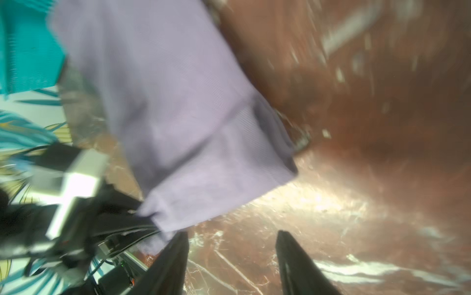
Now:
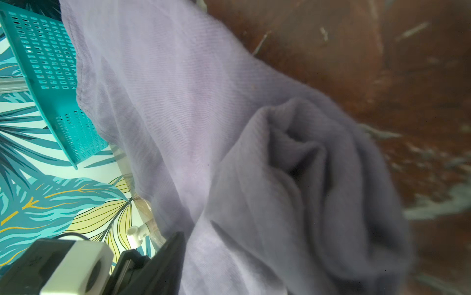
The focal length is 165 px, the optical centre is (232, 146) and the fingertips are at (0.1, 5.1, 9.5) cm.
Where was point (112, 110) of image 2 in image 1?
[99, 49]
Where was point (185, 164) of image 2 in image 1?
[170, 114]
